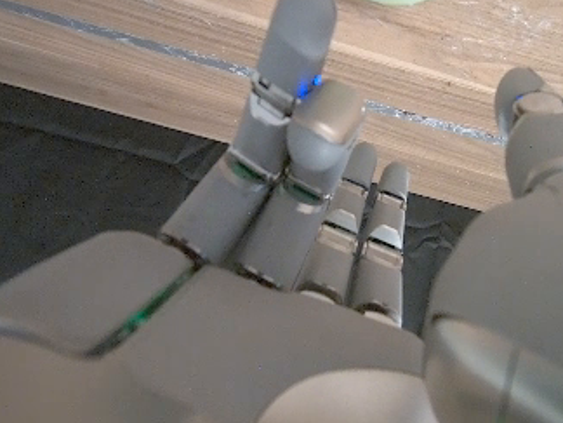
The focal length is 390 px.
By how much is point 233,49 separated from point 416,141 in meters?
0.20

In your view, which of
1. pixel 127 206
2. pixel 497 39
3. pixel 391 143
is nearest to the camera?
pixel 497 39

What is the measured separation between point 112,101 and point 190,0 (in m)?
0.33

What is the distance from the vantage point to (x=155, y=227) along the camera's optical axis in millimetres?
596

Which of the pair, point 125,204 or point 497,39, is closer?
point 497,39

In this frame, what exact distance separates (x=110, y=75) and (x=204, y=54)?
0.17 m

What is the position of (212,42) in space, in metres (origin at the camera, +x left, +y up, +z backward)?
(0.052, 0.126, -0.325)

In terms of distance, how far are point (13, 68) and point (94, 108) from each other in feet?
0.32

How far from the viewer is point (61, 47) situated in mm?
432

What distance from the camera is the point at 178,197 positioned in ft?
1.97

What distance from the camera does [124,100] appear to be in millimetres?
538

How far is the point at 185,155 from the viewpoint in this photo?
0.60m

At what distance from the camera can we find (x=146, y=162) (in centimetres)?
60.9

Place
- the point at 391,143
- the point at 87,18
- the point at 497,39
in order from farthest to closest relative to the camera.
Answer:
the point at 391,143
the point at 87,18
the point at 497,39

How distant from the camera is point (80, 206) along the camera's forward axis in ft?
1.99

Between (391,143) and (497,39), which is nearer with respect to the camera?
(497,39)

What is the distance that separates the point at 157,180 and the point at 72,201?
0.12 m

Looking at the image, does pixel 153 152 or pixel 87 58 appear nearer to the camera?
pixel 87 58

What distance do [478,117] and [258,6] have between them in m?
0.19

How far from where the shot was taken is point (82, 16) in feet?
1.15

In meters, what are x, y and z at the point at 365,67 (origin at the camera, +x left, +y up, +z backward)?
(-0.065, 0.101, -0.284)

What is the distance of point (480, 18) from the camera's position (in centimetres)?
20.0

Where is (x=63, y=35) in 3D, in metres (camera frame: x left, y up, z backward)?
(0.196, 0.152, -0.401)
